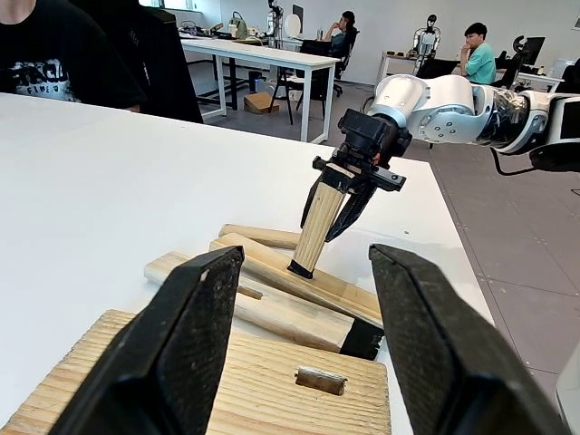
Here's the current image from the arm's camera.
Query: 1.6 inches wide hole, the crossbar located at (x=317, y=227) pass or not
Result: yes
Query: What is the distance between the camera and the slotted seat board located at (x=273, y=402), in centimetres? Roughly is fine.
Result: 19
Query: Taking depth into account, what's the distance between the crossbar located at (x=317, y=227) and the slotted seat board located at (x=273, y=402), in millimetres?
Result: 148
